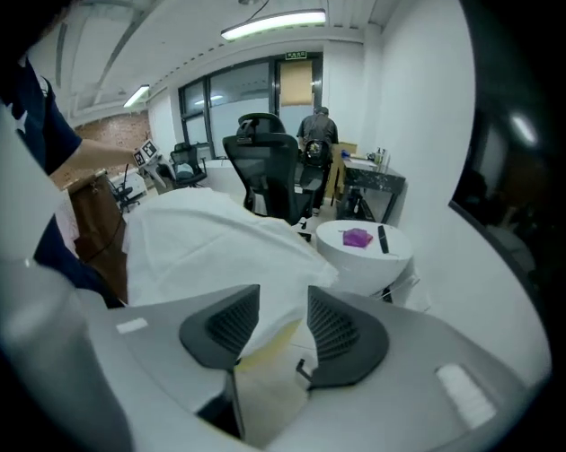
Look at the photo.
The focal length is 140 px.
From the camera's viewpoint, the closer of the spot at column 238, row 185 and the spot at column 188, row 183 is the spot at column 188, row 183.
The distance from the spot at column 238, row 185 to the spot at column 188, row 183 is 87 cm.
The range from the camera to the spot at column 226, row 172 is 225 cm.
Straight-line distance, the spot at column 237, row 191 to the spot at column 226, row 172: 40 cm.
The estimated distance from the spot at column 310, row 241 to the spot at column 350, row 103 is 209 cm.
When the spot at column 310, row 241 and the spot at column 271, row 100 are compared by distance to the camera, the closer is the spot at column 310, row 241.
